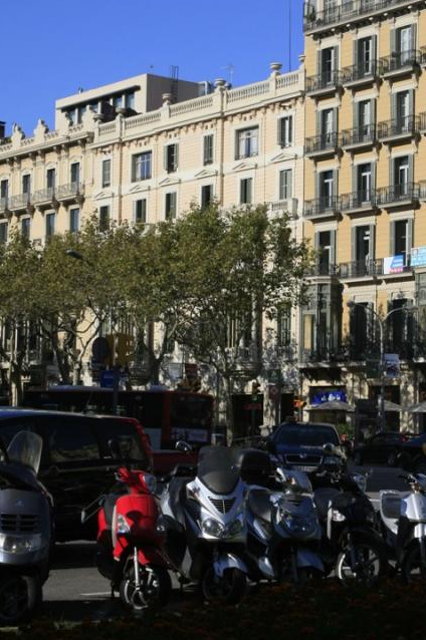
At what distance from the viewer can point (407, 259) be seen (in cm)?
5764

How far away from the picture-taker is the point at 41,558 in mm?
11002

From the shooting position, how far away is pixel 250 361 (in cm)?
6283

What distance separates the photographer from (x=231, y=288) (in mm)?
53609

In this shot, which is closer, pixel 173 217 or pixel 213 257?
pixel 213 257

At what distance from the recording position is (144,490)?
478 inches

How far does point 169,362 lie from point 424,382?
1500 centimetres

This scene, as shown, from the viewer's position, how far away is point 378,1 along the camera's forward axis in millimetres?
59566

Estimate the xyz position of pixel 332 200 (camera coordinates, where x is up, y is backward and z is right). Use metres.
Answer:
(5.18, -60.85, 5.13)

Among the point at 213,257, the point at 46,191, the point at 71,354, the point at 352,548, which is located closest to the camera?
the point at 352,548

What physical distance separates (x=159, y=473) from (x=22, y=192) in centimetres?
5427

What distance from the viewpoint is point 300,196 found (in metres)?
62.2

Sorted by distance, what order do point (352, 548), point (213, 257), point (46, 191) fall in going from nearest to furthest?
point (352, 548)
point (213, 257)
point (46, 191)

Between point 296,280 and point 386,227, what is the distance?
181 inches

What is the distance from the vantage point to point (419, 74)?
57.3 meters

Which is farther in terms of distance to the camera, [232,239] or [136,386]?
[136,386]

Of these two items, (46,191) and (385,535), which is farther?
(46,191)

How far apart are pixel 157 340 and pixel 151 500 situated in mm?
56252

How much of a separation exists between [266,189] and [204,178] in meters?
4.26

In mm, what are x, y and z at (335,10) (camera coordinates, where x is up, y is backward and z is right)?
(13658, -62009, 5380)

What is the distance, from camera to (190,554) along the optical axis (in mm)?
12682

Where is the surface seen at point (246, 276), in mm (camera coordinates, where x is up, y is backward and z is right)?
(1668, -53940, 1285)

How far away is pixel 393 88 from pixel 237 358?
1349 centimetres
